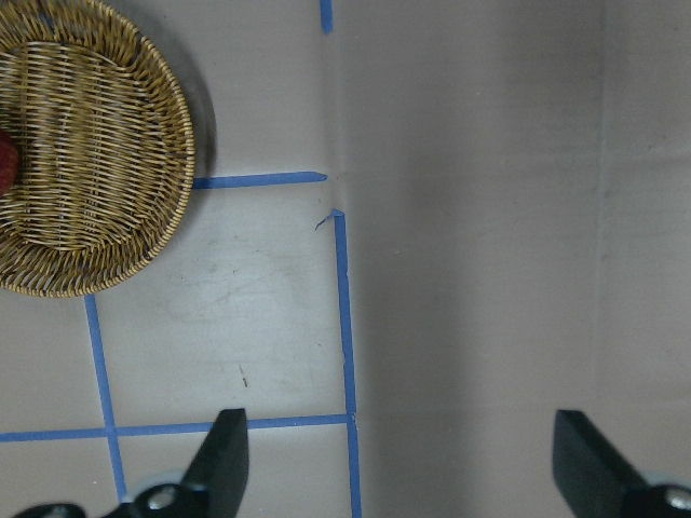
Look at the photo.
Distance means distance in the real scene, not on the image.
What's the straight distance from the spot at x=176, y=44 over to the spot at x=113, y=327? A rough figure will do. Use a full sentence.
The vector from the spot at x=176, y=44 to the spot at x=113, y=327 has a length of 26 cm.
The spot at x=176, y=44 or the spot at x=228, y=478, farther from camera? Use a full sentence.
Between the spot at x=176, y=44 and the spot at x=228, y=478, the object deeper in the scene is the spot at x=176, y=44.
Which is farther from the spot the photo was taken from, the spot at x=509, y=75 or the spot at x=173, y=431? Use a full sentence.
Ranking the spot at x=509, y=75 and the spot at x=173, y=431 by depth, the farther comes out as the spot at x=173, y=431.
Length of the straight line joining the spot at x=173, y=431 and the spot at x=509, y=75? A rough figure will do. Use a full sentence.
The actual distance between the spot at x=173, y=431 and the spot at x=509, y=75 is close to 46 cm.
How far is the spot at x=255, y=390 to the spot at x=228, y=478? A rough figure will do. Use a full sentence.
The distance separating the spot at x=255, y=390 and the spot at x=228, y=478 is roughly 39 cm.
